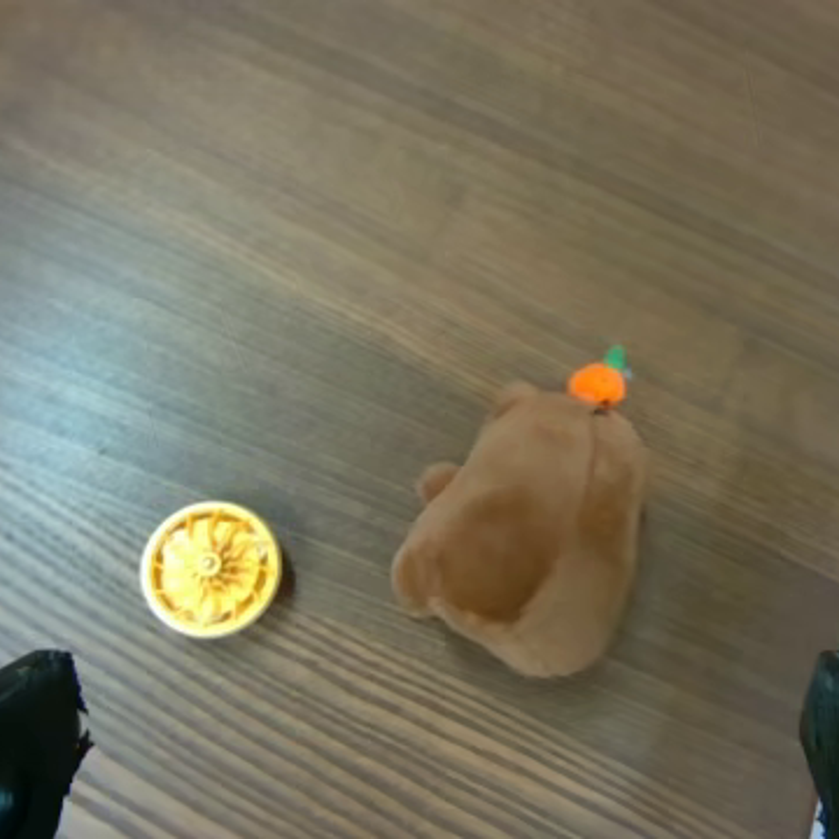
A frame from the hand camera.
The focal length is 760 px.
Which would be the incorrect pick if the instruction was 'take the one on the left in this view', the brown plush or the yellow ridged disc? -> The brown plush
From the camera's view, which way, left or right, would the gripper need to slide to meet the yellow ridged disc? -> Left
